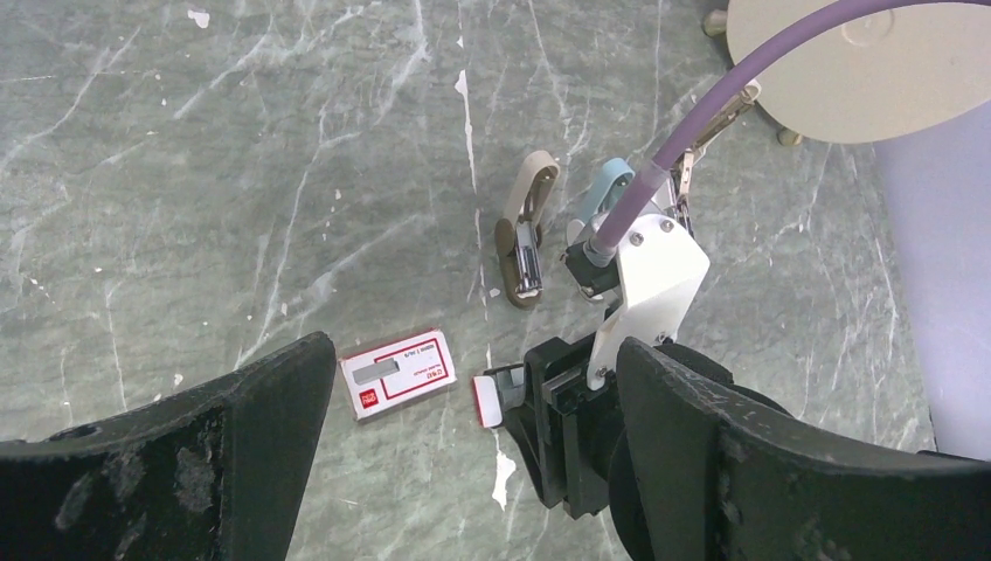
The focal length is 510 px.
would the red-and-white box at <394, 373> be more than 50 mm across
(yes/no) No.
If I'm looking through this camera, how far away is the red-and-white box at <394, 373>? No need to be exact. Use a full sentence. The estimated depth of the red-and-white box at <394, 373> from the camera is 32 cm.
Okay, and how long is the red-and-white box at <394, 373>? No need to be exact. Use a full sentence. Measured end to end, the red-and-white box at <394, 373> is approximately 7 cm.
